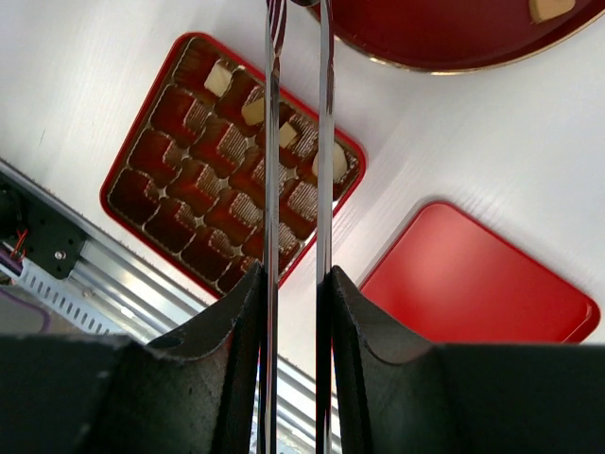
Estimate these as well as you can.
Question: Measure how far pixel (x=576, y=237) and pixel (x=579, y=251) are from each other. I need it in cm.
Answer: 1.3

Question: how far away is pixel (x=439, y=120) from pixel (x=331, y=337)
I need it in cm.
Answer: 25.7

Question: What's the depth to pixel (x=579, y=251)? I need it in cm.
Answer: 31.7

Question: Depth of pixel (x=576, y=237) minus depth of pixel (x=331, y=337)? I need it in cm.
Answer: 19.7

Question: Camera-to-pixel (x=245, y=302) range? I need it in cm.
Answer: 10.3

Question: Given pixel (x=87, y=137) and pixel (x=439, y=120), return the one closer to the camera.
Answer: pixel (x=439, y=120)

